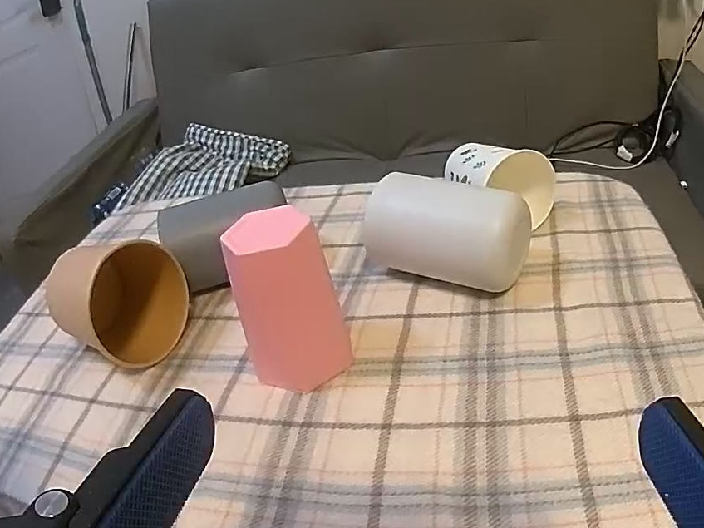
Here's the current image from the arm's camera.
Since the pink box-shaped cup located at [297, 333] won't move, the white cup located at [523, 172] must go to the left in the image to meet it.
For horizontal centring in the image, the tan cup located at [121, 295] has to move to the right.
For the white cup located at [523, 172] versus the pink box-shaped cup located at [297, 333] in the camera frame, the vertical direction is up.
